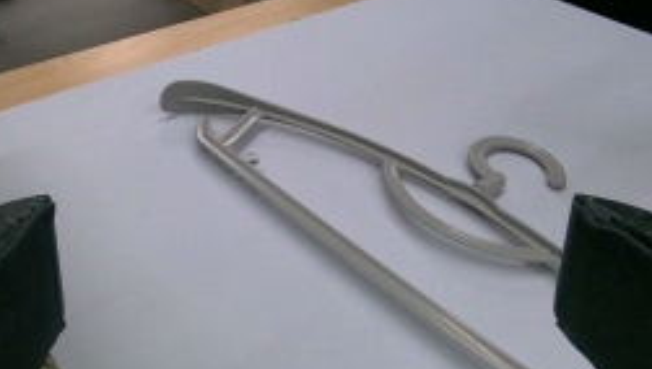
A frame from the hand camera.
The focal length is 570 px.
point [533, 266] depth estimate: 33.5 centimetres
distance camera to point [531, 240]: 34.2 centimetres
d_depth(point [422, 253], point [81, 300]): 5.4 centimetres
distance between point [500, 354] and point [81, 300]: 20.9 centimetres
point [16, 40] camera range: 168.2 centimetres
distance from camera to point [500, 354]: 27.8 centimetres
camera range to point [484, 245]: 33.5 centimetres
